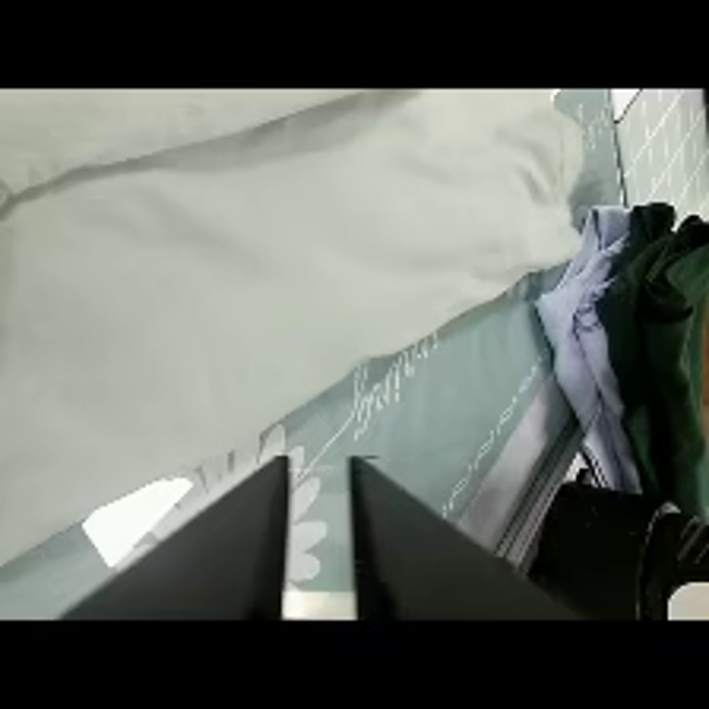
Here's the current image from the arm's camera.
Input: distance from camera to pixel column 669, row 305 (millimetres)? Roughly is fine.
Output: 512 mm
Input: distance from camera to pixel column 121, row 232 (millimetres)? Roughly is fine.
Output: 267 mm
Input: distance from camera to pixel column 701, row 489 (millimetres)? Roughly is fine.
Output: 584 mm
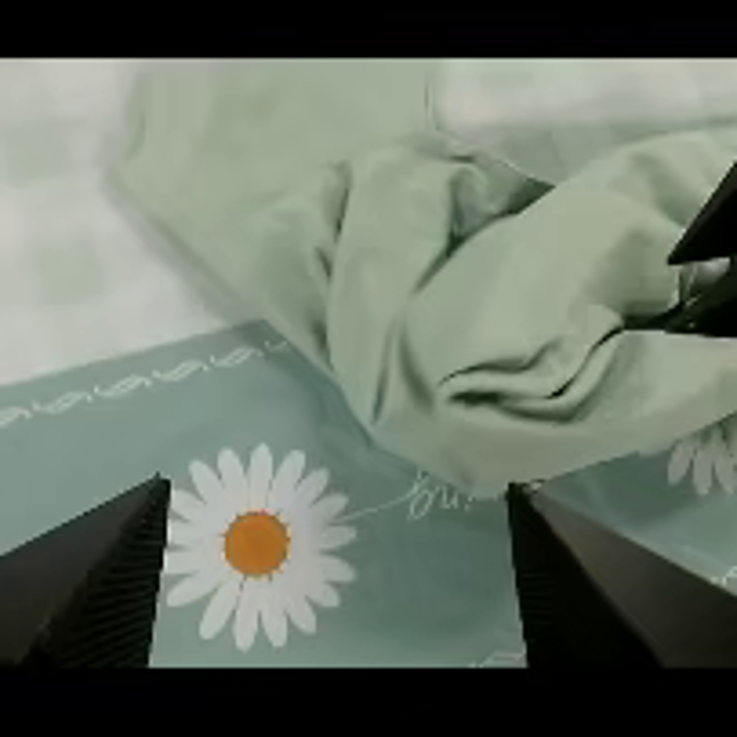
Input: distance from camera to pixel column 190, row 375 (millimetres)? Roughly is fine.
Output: 516 mm
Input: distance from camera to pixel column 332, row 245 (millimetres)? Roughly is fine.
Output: 548 mm
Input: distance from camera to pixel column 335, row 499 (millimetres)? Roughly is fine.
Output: 524 mm
